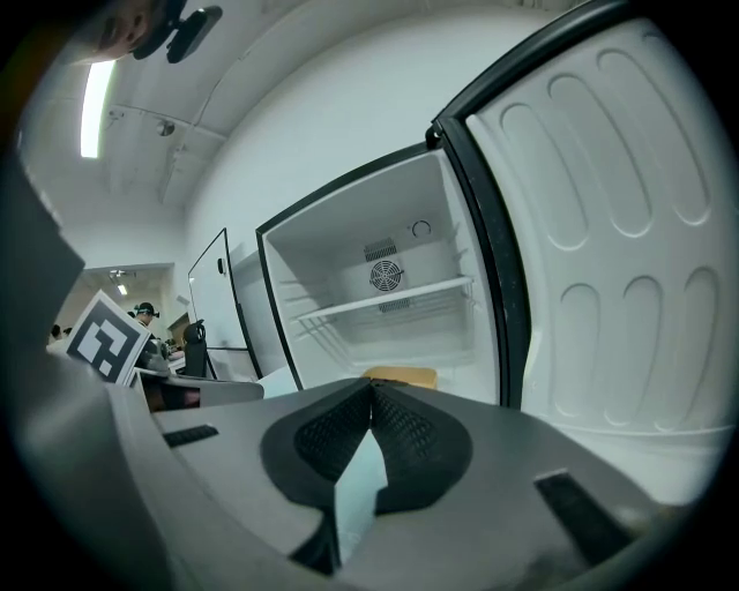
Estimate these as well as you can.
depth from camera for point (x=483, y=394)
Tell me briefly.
The camera is separated from point (x=483, y=394) by 10.2 inches.

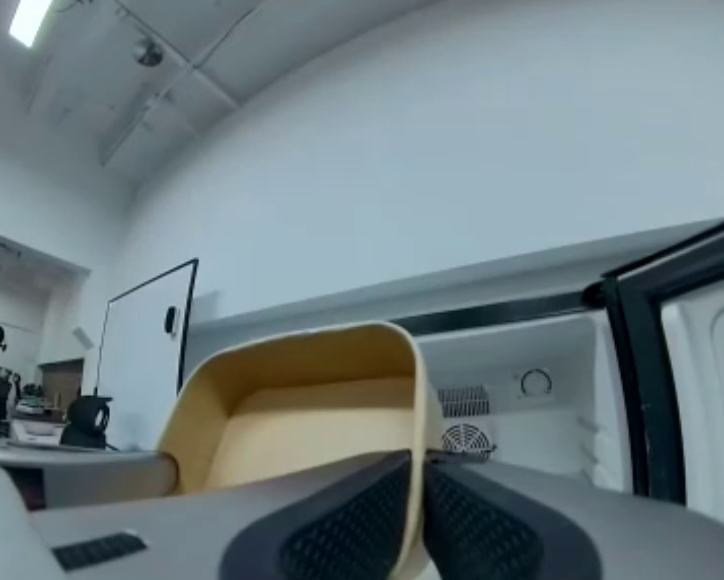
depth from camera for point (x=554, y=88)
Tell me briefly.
The camera is separated from point (x=554, y=88) by 32.1 inches.

